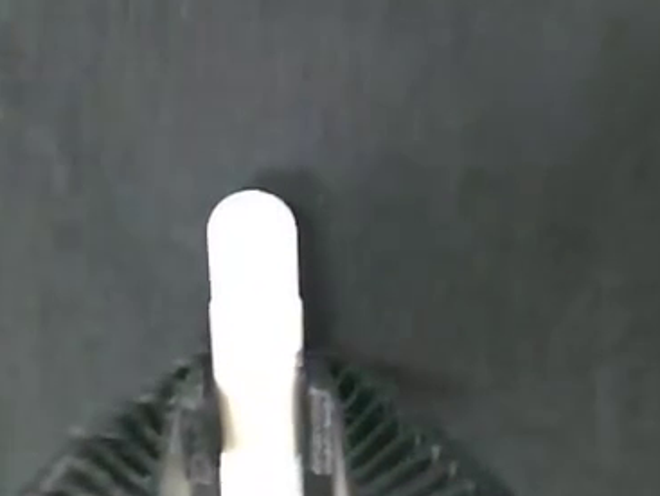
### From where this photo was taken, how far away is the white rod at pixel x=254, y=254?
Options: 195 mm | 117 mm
117 mm

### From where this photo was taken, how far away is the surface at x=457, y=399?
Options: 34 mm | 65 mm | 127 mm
127 mm

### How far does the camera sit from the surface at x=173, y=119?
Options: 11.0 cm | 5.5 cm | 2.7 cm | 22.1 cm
11.0 cm

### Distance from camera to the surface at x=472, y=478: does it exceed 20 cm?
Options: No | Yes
No

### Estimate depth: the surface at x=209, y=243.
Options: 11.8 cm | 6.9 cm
11.8 cm

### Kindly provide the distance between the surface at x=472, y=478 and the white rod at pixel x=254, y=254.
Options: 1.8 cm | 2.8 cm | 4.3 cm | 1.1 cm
4.3 cm

